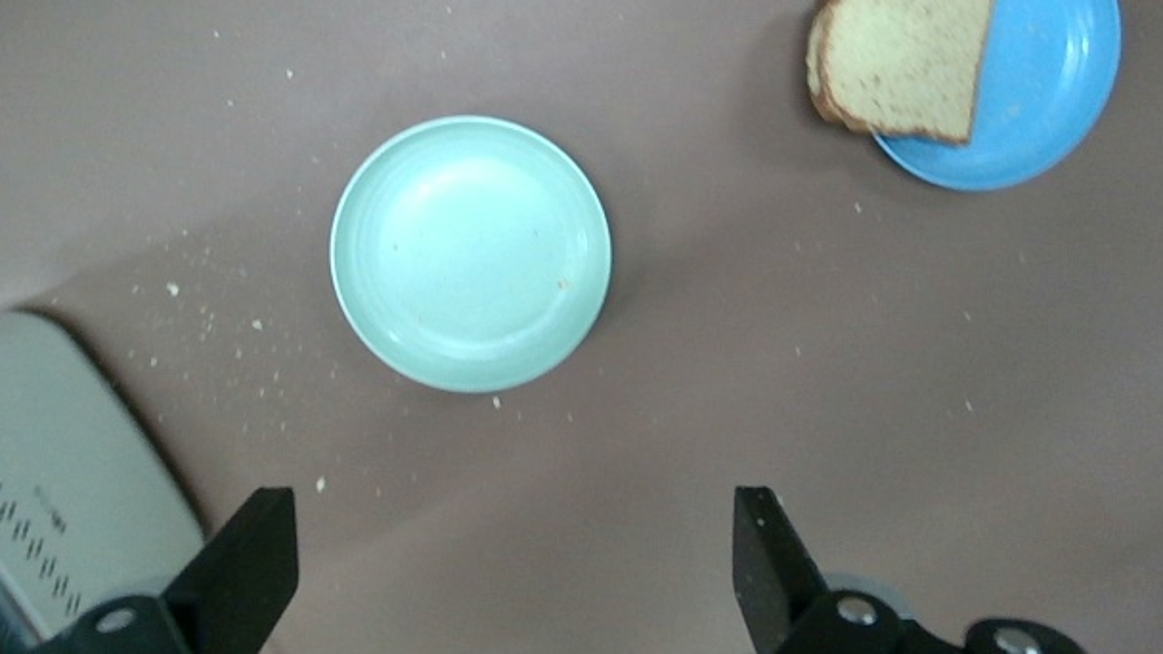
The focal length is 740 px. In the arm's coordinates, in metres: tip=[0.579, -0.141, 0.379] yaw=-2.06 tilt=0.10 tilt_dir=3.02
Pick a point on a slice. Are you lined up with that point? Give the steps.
Slice: pixel (896, 37)
Going straight down, the gripper lands at: (531, 212)
Offset right in the picture ≈ 0.250 m
Offset up in the picture ≈ 0.118 m
Picture right, in the arm's axes = (cos(yaw), sin(yaw)) = (cos(-2.06), sin(-2.06)) = (-0.470, -0.883)
Picture up, in the arm's axes = (-sin(yaw), cos(yaw)) = (0.883, -0.470)
Move = offset right × picture right + offset up × picture up = 0.250 × (-0.470, -0.883) + 0.118 × (0.883, -0.470) = (-0.013, -0.276) m
Goal = tip + move = (0.579, -0.141) + (-0.013, -0.276) = (0.566, -0.417) m
Distance to move = √((-0.013)² + (-0.276)²) = 0.276 m
Lined up (within 0.02 m)? 0.276 ≥ 0.02, so no
